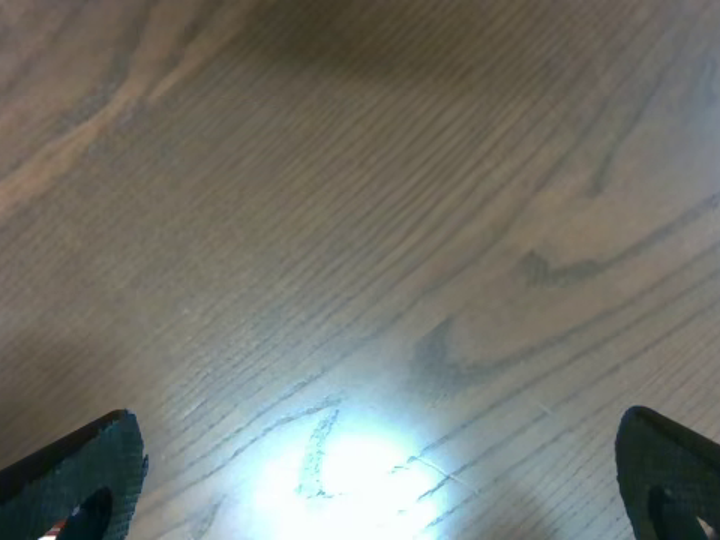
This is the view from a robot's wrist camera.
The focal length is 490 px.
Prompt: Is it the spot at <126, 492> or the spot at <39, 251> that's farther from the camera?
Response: spot at <39, 251>

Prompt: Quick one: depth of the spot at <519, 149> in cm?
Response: 24.9

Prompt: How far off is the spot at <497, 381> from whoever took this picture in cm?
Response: 26.0

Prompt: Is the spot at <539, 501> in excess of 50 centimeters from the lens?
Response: No.

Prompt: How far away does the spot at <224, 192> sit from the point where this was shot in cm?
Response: 24.9

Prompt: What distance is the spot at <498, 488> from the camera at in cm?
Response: 26.6

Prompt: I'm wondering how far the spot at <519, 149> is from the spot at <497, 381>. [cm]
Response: 12.3

